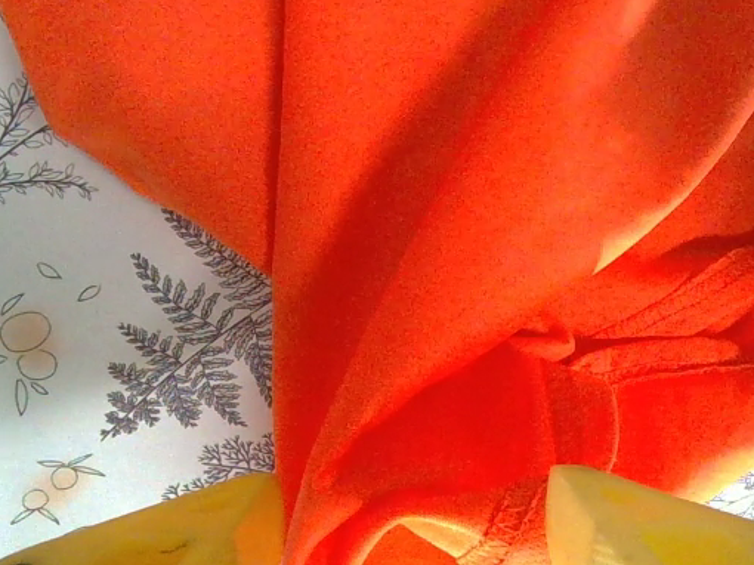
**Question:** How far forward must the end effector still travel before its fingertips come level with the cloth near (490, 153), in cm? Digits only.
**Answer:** 8.9

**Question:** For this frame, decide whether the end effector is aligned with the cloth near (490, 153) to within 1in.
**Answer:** no

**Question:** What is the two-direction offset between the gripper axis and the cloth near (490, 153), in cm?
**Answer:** right by 2.1 / up by 3.6

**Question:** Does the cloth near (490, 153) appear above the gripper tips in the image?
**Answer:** yes

